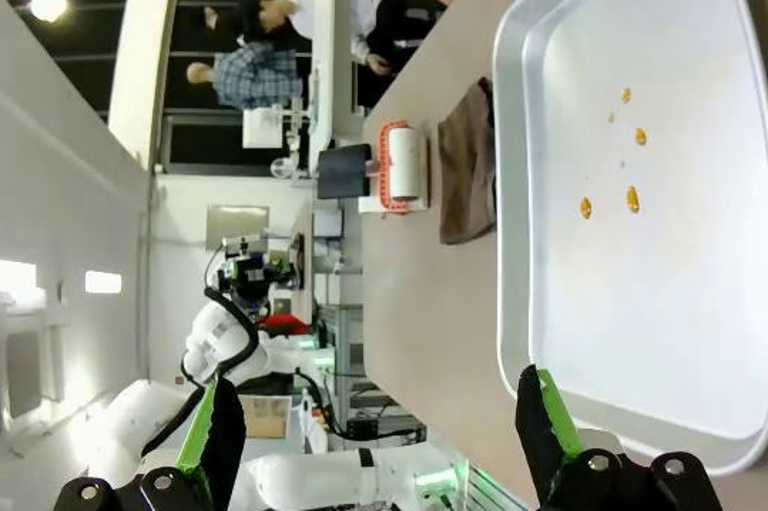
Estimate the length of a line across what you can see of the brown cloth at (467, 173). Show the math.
Physical size ~ 17.1 cm
Opposite edges: (465, 96), (469, 240)
Size in pixels = sqrt((469 - 465)**2 + (240 - 96)**2) = 144 px
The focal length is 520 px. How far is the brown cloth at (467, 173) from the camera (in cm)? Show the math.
Distance from the camera = focal length * physical size / size in pixels = 520 * 17.1 / 144 = 61.8 cm
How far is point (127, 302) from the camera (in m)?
4.983
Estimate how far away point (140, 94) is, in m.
5.740
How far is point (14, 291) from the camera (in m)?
2.622
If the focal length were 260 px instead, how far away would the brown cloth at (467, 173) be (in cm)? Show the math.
Distance from the camera = focal length * physical size / size in pixels = 260 * 17.1 / 144 = 30.9 cm
